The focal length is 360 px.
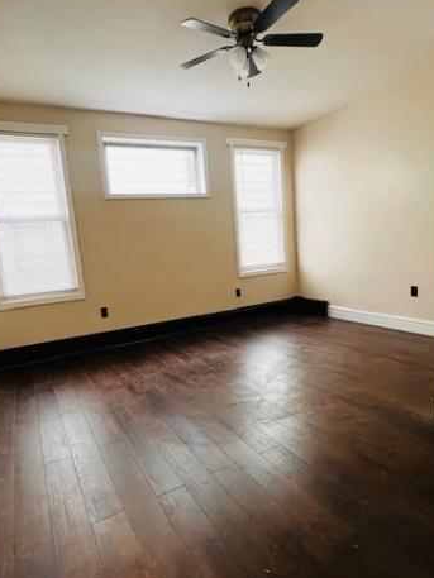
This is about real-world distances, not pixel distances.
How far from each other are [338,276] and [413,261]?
104 centimetres

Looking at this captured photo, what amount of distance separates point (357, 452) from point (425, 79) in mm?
3625

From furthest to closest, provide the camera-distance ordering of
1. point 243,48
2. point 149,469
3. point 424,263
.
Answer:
point 424,263
point 243,48
point 149,469

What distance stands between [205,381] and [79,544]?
169cm

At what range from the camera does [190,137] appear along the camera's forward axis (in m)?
4.58

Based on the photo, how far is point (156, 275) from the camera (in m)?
4.44

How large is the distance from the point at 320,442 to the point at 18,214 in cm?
353

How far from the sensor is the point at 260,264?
5.29 metres

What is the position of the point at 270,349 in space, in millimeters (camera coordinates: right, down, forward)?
(547, 638, 3722)

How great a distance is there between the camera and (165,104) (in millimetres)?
3972

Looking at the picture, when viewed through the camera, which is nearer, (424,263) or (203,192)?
(424,263)

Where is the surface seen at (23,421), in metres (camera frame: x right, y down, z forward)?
(-1.37, 0.94, 2.46)

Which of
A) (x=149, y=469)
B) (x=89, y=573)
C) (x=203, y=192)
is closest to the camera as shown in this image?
(x=89, y=573)

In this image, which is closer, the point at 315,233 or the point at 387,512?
the point at 387,512

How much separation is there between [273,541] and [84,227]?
3.56 metres

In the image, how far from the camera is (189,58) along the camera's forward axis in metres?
3.01

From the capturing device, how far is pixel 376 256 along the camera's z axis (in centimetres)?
435

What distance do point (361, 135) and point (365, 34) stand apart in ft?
5.12

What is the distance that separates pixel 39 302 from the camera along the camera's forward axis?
3798 mm

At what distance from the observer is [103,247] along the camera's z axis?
4110 mm

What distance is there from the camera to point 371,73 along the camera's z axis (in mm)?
3640

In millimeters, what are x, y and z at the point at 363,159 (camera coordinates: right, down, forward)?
(1712, -1497, 4353)

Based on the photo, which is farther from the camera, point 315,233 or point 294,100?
point 315,233
